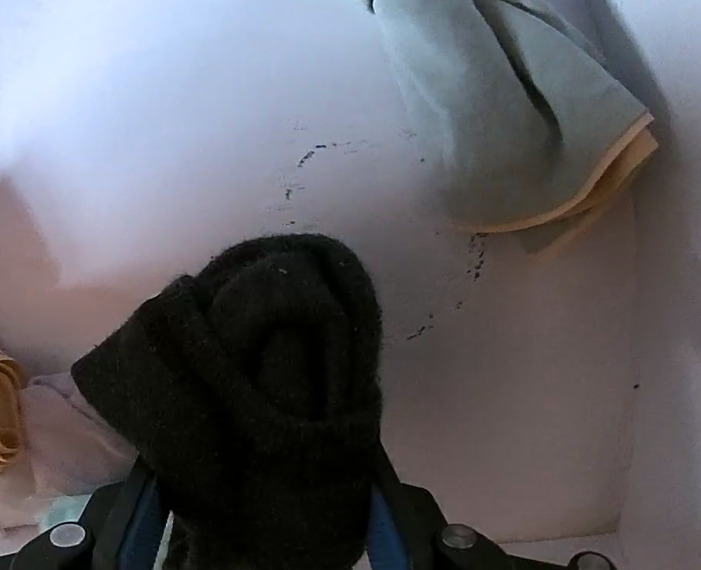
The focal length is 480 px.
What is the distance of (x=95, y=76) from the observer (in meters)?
0.17

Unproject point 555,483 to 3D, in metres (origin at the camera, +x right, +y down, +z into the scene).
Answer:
(0.080, 0.072, 0.156)

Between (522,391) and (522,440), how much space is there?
1.9 cm

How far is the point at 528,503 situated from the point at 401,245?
108 millimetres

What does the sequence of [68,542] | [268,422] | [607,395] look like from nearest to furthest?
[68,542] < [268,422] < [607,395]

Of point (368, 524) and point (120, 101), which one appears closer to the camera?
point (368, 524)

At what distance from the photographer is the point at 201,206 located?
168 millimetres

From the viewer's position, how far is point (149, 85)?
16.5 cm

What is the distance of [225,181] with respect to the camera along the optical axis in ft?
0.54

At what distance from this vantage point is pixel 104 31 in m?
0.17

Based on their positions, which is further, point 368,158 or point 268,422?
point 368,158

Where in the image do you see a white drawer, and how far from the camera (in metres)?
(132, 86), 0.166 metres

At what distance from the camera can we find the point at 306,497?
3.55 inches

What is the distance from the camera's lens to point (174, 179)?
168 millimetres

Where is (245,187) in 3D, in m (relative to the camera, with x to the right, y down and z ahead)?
(-0.037, -0.035, 0.164)

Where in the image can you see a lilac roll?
(72,435)

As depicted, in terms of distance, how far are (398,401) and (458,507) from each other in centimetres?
4.9

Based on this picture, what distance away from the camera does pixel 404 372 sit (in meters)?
0.16

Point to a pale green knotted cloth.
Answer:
[457,66]

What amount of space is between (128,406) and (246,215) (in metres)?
0.09

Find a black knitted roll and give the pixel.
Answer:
[265, 395]
